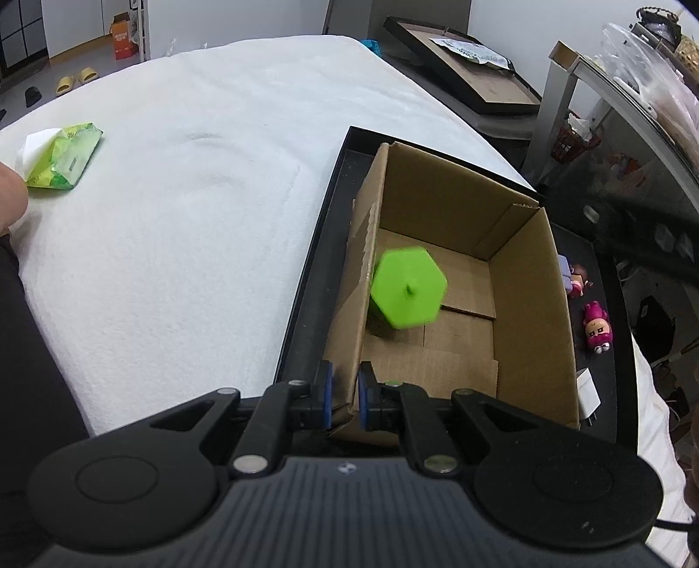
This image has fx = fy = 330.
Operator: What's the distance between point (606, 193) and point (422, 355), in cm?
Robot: 67.3 centimeters or so.
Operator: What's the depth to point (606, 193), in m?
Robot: 0.544 meters or so.
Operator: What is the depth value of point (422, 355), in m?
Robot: It's 0.247 meters away.
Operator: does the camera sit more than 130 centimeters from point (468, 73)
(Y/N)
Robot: N
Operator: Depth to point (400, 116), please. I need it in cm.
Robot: Around 44.1 centimeters.
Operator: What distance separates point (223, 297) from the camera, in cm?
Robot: About 24.9 centimeters from the camera.
